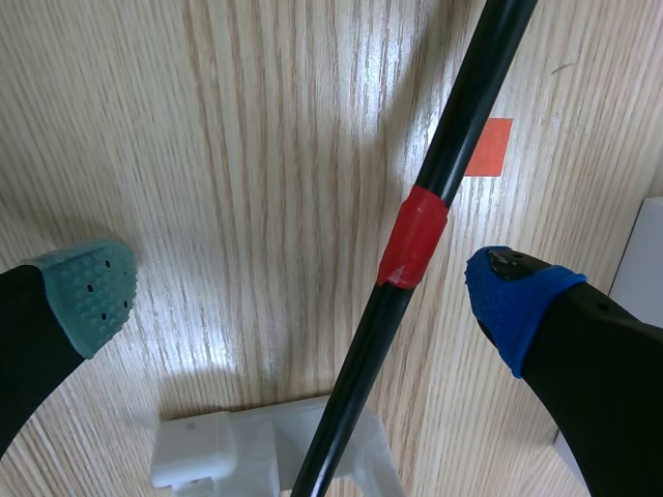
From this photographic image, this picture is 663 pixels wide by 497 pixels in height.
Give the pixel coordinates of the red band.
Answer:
(414, 238)

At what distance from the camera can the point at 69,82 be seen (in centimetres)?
9.5

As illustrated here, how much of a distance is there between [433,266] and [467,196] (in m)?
0.03

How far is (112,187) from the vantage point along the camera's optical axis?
0.355 feet

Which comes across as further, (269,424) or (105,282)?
(269,424)

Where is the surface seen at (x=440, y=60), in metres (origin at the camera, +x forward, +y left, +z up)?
(0.113, -0.029, 0.052)

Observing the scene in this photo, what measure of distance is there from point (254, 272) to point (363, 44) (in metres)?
0.07

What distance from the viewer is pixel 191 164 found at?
0.11 meters

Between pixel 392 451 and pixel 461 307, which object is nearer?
pixel 461 307

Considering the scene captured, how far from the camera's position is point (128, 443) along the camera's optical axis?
0.15 meters

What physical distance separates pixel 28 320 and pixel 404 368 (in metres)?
0.13

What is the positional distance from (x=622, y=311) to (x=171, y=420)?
0.14 metres

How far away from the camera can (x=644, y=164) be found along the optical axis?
148mm

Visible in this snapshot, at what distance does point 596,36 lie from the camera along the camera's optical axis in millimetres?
121

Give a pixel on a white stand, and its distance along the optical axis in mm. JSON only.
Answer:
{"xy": [260, 456], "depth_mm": 143}

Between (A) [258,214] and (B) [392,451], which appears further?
(B) [392,451]

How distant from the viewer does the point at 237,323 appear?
13.8 centimetres

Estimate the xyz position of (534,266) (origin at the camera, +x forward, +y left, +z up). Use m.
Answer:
(0.090, -0.044, -0.005)

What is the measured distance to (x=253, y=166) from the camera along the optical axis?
115 mm
